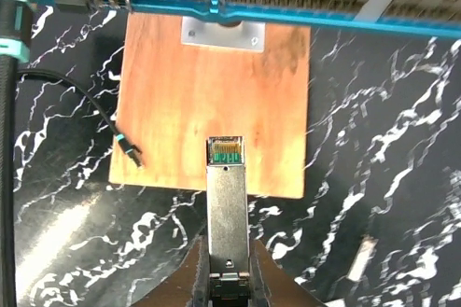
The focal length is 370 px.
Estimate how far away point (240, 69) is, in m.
0.44
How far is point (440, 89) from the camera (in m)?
0.48
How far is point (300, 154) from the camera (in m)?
0.44
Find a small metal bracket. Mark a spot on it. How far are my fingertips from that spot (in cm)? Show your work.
Where the fingertips would meet: pixel (230, 247), depth ≈ 14.9 cm
Small metal bracket: pixel (244, 36), depth ≈ 44.0 cm
Forward = object depth − fingertip depth = 44.0 − 14.9 = 29.1 cm
Right of the fingertips ≈ 1.4 cm
Down from the fingertips ≈ -21.7 cm
Total distance = √(forward² + right² + down²) = √(29.1² + 1.4² + (-21.7)²) = 36.3 cm
